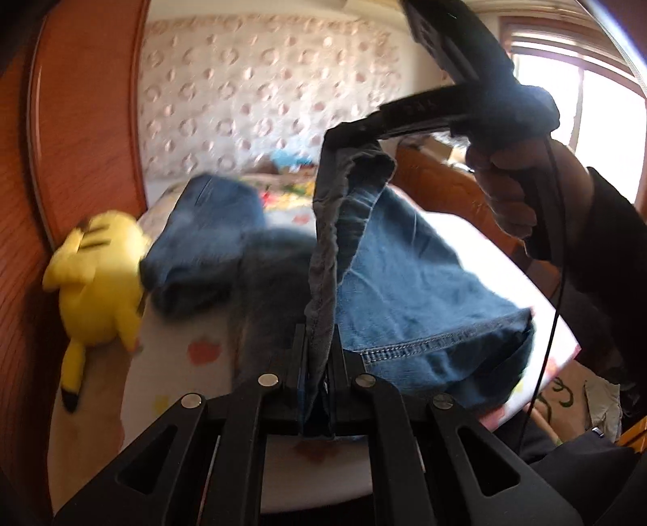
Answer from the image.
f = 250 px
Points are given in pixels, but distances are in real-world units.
Going straight from point (x=446, y=158) to point (x=392, y=412) covers 2063 mm.
Between point (x=392, y=412) and point (x=194, y=166), the one lying at greater depth is point (x=194, y=166).
The camera is separated from point (x=316, y=69) by 1519 mm.
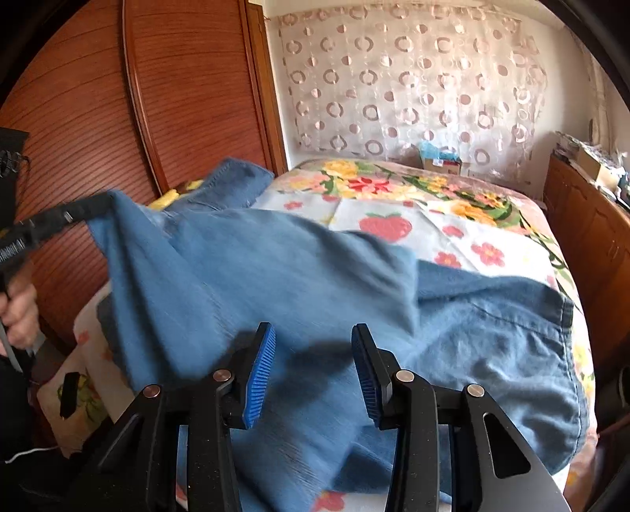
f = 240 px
Going straight from point (x=176, y=107) to point (x=429, y=117) covers 1726 mm.
Between point (x=429, y=117) and point (x=469, y=183), the one lying at greater depth is point (x=429, y=117).
The camera is separated from point (x=296, y=130) by 2093 mm.
